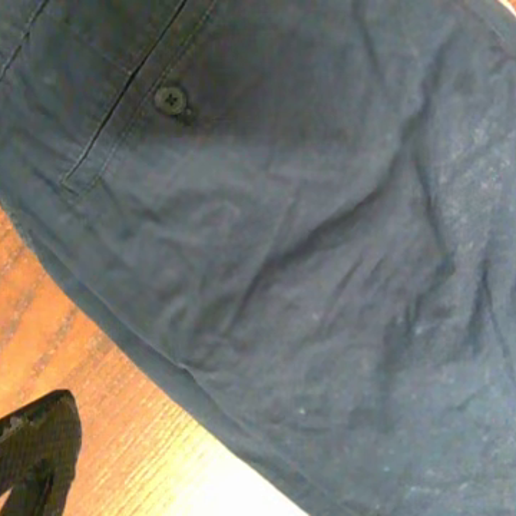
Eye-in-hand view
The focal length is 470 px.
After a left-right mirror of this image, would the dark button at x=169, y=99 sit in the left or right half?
right
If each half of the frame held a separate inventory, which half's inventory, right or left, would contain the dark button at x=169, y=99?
left
